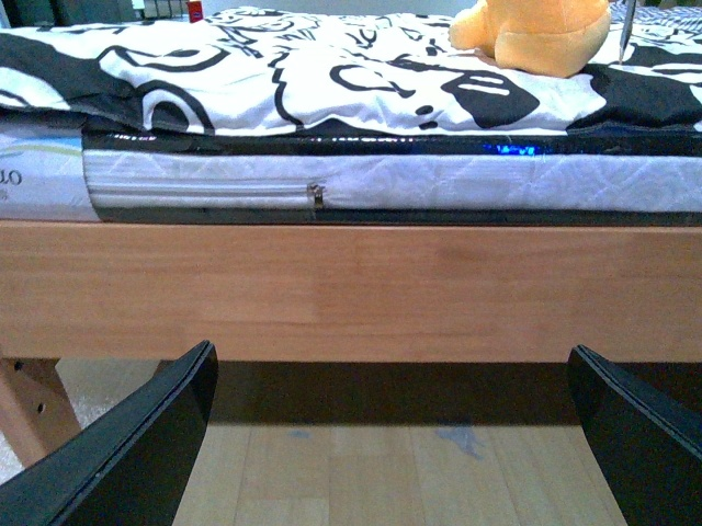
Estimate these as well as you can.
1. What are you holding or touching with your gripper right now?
Nothing; the gripper looks empty.
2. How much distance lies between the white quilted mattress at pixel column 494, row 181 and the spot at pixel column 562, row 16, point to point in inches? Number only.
6.6
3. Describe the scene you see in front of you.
I am facing the side of a bed with a wooden frame, a white mattress with a zipper, and black-and-white patterned bedding. An orange plush-looking object sits on top of the bedding. Below the frame is a light wood-look floor, and two dark gripper fingers extend in from the lower corners.
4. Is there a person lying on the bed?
No, nobody is lying on the bed.
